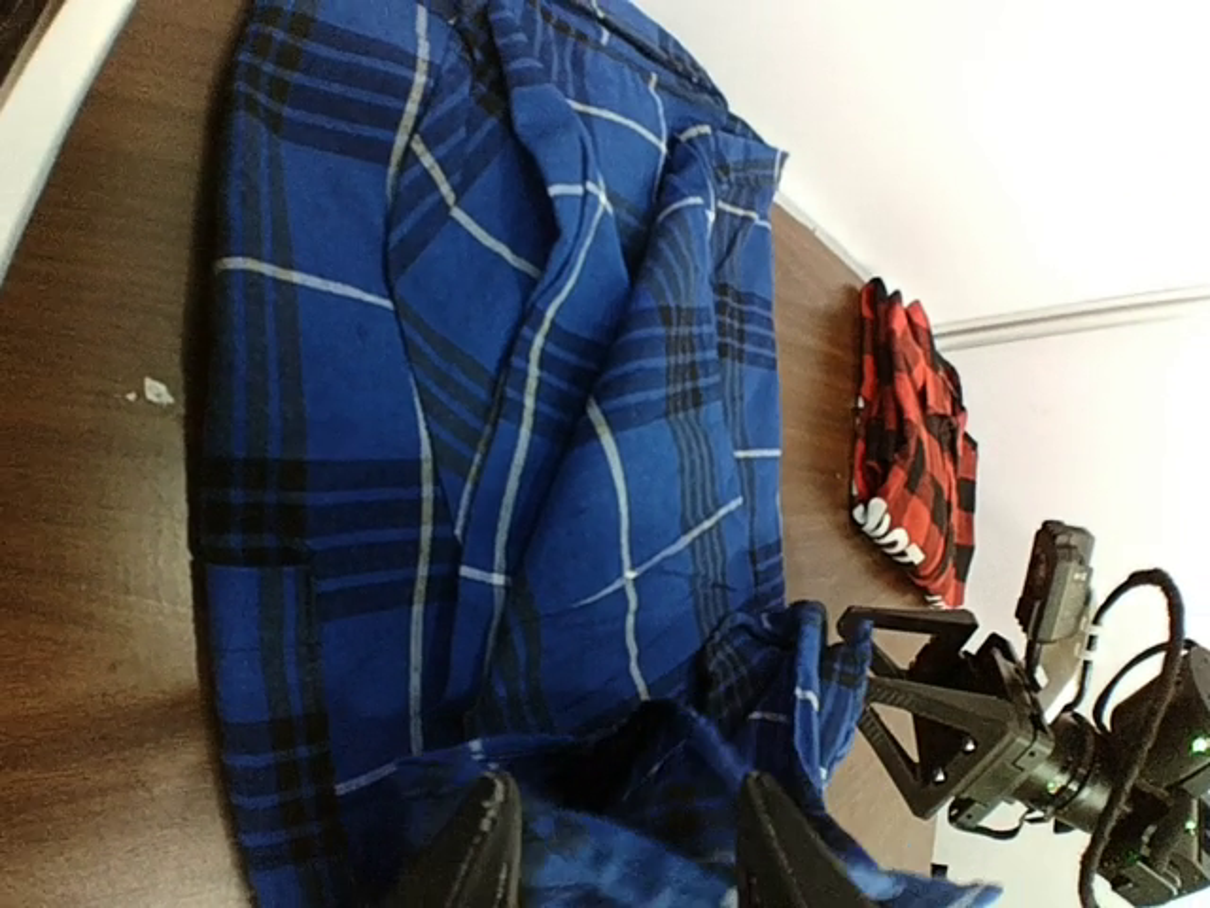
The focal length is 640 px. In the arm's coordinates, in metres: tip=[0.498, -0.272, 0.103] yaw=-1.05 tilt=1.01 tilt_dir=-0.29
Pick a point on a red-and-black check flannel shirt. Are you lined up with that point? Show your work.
Red-and-black check flannel shirt: pixel (914, 453)
Going straight down, the gripper lands at: (383, 721)
Offset right in the picture ≈ 0.354 m
Offset up in the picture ≈ 0.129 m
Picture right, in the arm's axes = (cos(yaw), sin(yaw)) = (cos(-1.05), sin(-1.05)) = (0.498, -0.867)
Picture up, in the arm's axes = (-sin(yaw), cos(yaw)) = (0.867, 0.498)
Move = offset right * picture right + offset up * picture up = 0.354 * (0.498, -0.867) + 0.129 * (0.867, 0.498) = (0.288, -0.243) m
New position = tip + move = (0.498, -0.272) + (0.288, -0.243) = (0.786, -0.515) m
Distance to move = sqrt(0.288^2 + (-0.243)^2) = 0.377 m
Lined up (within 0.02 m)? 0.377 >= 0.02, so no
